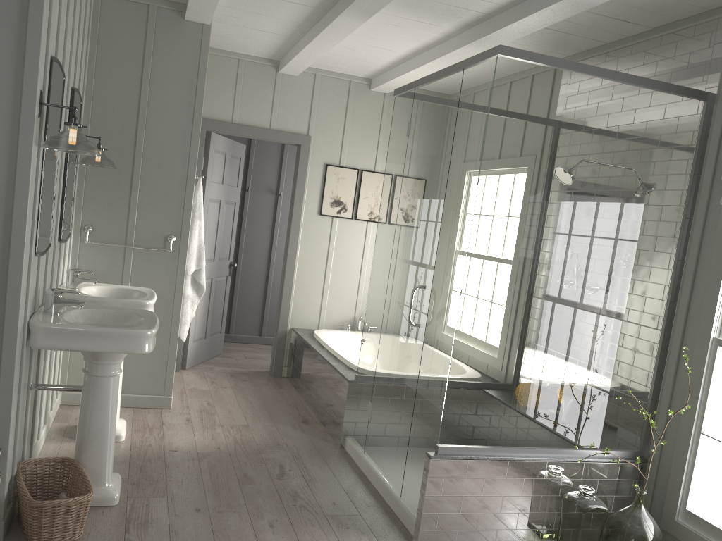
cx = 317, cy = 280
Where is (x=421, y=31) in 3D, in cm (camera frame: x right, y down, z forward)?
(69, -163, 407)

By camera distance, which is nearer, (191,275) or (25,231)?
(25,231)

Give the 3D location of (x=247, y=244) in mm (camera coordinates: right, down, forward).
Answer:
(-761, -397, 6825)

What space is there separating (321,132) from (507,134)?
2.90 metres

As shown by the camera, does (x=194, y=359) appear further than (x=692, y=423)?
Yes

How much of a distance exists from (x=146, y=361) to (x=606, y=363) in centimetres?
295

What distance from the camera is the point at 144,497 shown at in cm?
312

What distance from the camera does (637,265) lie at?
3.13 meters

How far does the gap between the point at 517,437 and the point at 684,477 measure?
2.69 feet

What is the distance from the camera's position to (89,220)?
4.18 metres

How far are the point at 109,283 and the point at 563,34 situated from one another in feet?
10.9

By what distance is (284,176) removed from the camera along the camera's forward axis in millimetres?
6815

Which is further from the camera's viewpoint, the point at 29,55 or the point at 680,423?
the point at 680,423

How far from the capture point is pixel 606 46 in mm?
3850

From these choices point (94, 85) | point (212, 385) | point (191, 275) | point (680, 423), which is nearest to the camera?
point (680, 423)

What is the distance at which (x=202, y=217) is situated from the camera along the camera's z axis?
448 cm

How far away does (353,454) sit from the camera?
13.0ft

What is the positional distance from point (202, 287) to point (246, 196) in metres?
2.29

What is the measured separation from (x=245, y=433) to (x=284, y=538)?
134 centimetres

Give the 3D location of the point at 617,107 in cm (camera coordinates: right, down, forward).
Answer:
(144, -83, 298)

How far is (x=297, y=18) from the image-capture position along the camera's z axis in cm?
414

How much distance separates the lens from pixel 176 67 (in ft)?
13.7

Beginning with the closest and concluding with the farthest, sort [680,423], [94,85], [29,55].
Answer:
1. [29,55]
2. [680,423]
3. [94,85]
